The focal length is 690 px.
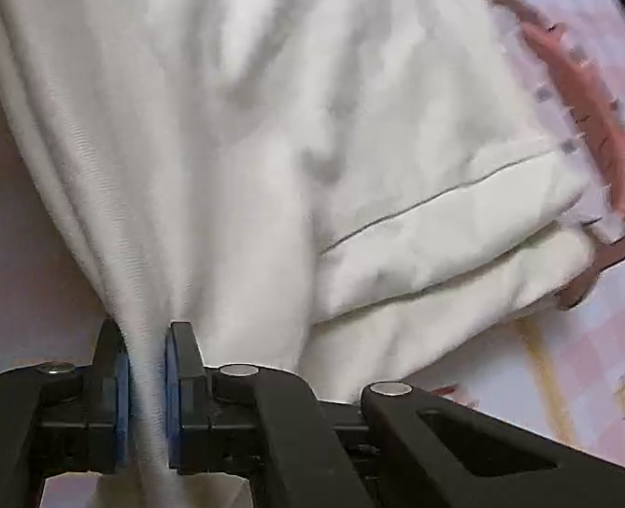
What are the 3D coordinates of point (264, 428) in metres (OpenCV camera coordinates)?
(-0.005, 0.021, 0.084)

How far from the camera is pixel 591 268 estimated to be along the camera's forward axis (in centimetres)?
38.8

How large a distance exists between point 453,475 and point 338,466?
0.042 feet

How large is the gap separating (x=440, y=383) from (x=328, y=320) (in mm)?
74

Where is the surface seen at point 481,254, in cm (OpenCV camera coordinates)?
(7.0, 0.1, 28.3)

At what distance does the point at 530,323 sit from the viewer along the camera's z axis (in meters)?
0.341

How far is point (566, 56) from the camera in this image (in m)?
0.464

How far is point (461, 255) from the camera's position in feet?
0.913

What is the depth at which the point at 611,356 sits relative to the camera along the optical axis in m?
0.371

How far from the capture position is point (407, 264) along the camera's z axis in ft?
0.872

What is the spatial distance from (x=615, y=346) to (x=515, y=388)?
3.83 inches

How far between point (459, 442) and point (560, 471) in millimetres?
16

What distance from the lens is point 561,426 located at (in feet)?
1.083

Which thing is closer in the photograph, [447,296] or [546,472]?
[546,472]

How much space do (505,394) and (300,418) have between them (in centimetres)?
25.1

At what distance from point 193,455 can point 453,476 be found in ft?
0.125

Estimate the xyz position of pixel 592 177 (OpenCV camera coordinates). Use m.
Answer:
(0.182, -0.043, 0.423)

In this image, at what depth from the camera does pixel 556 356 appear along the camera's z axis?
0.344 meters

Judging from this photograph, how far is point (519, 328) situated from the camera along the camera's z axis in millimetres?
335
